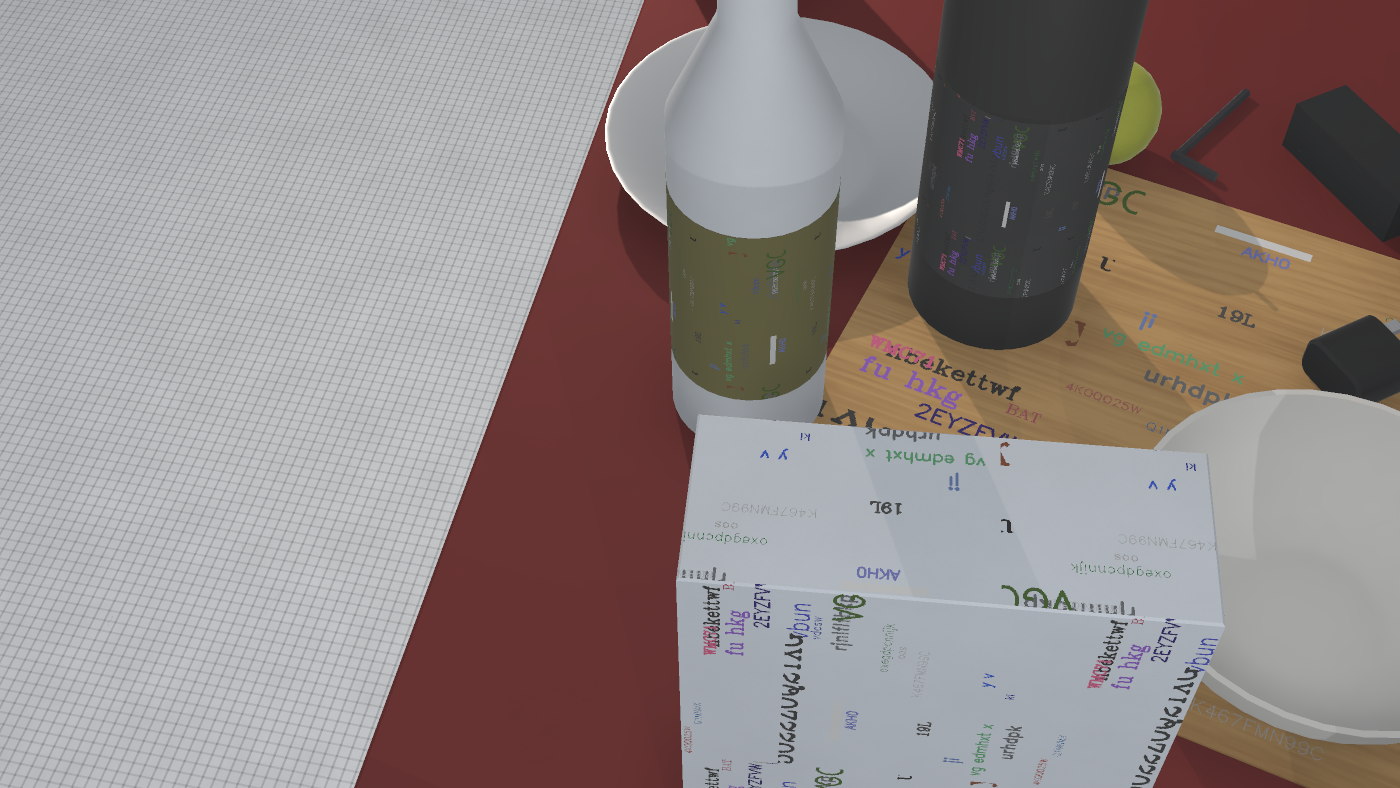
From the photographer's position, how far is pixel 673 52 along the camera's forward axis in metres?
0.990

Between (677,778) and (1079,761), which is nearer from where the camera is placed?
(1079,761)

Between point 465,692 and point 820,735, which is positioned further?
point 465,692

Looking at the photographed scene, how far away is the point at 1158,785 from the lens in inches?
28.57

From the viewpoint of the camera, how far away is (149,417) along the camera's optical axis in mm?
1950

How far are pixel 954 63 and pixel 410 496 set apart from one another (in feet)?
4.032

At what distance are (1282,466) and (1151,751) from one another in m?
0.263

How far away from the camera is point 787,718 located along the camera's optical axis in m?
0.588

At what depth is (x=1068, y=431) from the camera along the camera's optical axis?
0.841 metres

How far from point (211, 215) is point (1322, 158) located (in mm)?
1545

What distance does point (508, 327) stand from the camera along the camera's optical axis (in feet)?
6.661

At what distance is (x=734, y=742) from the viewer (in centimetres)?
60.6

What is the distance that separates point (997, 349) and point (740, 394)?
15.4cm

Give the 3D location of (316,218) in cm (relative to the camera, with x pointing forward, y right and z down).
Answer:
(214.5, -48.2, -22.1)

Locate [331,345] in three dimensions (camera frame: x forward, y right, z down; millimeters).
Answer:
(2015, -435, -57)

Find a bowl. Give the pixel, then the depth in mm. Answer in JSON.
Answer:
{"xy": [1306, 559], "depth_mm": 789}

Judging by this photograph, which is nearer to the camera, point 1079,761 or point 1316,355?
point 1079,761

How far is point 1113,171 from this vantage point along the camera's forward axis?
3.132 feet
